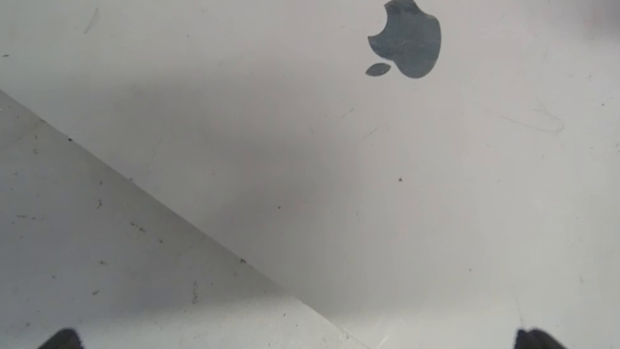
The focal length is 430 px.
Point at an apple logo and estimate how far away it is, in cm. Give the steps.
Position in the image: (408, 42)
Edge pixels: (386, 20), (436, 58)
Apparent size = sqrt((436 - 386)^2 + (58 - 20)^2) = 63 px
Physical size ≈ 2.6 cm
Depth = focal length * physical size / apparent size = 430 * 2.6 / 63 = 17.7 cm
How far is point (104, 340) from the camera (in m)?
0.156
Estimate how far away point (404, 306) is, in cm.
16.8
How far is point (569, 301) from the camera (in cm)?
17.8
